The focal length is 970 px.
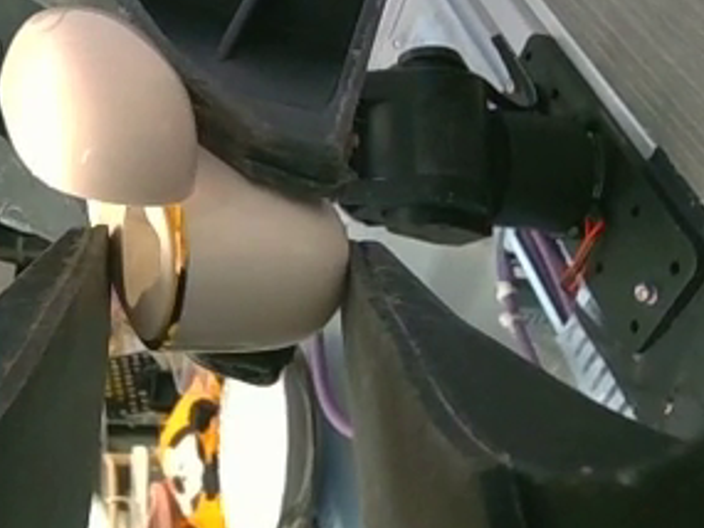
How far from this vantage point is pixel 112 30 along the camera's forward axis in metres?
0.12

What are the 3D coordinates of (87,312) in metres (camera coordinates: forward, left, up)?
(0.116, 0.032, -0.006)

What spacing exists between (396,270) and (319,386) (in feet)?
2.39

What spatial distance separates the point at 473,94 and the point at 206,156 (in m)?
0.35

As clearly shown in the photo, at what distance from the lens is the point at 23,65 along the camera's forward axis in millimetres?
121

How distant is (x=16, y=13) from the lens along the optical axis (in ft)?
0.67

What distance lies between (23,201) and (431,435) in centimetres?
13.6

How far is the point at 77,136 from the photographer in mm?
114

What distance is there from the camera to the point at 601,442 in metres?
0.04

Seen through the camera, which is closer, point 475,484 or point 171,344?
point 475,484

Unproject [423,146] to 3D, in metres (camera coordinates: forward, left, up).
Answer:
(0.457, -0.033, 0.056)

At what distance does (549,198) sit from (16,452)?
44.5 cm

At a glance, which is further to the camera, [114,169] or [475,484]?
[114,169]

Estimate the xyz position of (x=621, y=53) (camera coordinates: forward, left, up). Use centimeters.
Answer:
(52.0, -14.2, 11.3)

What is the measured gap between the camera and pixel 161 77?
0.395 feet

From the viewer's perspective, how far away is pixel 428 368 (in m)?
0.09

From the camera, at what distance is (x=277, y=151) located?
5.14 inches

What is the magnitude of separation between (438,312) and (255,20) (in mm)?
93

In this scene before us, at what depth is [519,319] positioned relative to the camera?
23.24 inches

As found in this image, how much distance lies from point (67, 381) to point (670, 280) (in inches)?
16.13
